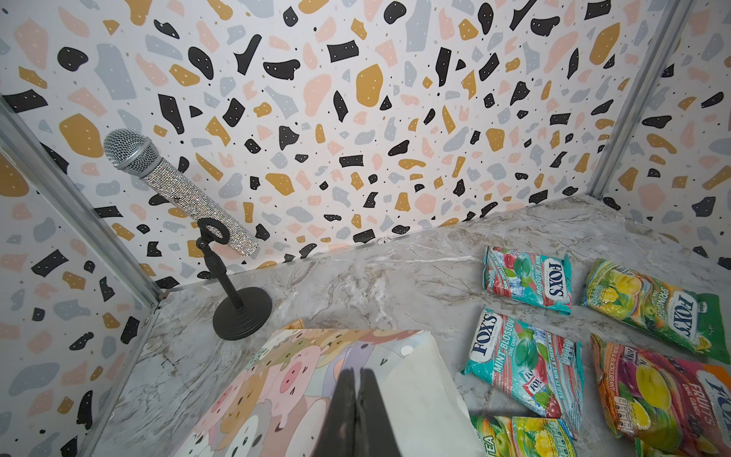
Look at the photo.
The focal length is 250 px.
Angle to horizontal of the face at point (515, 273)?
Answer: Roughly 9 degrees
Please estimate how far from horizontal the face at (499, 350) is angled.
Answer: Roughly 3 degrees
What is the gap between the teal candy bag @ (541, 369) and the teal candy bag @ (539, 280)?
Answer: Roughly 5.1 cm
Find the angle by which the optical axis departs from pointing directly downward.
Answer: Roughly 55 degrees
